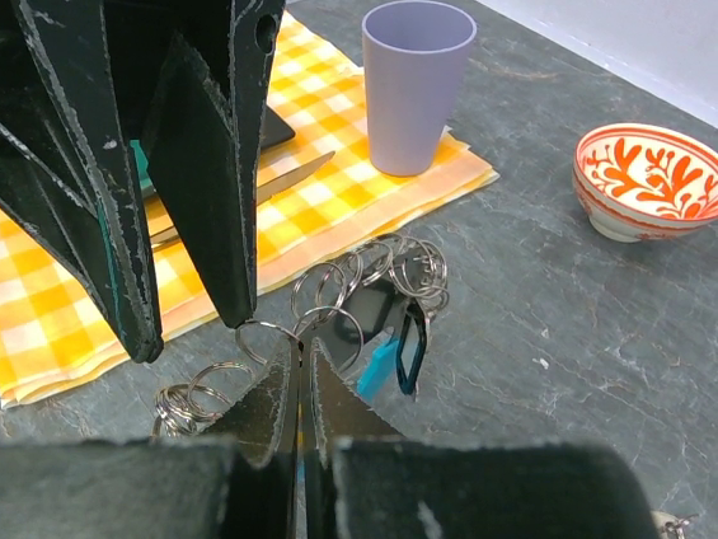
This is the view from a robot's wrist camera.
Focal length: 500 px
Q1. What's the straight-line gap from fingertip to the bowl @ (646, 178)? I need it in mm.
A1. about 412 mm

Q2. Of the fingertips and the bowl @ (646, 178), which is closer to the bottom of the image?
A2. the fingertips

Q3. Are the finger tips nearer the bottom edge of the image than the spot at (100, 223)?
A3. yes

